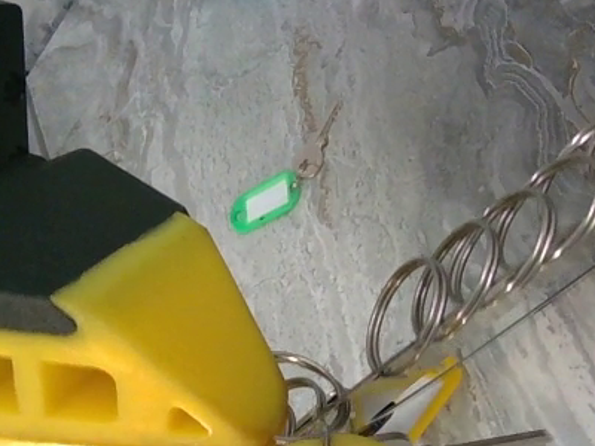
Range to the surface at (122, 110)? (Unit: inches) 17.2
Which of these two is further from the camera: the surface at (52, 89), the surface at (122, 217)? surface at (52, 89)
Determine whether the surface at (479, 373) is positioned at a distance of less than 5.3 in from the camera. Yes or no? no
